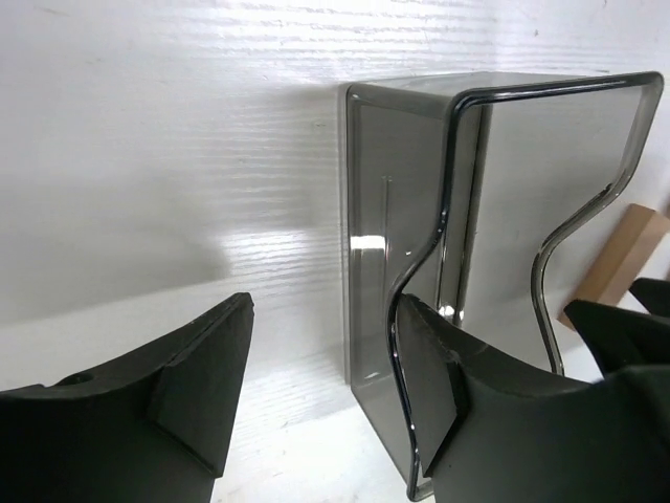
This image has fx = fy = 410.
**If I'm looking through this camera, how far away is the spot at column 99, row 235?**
approx. 13 centimeters

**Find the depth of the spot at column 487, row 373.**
approx. 7 centimeters

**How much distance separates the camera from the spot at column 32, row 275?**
approx. 13 centimeters

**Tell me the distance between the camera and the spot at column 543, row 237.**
approx. 23 centimeters

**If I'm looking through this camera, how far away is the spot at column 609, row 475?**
approx. 4 centimeters

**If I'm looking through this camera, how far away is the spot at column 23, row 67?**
approx. 11 centimeters

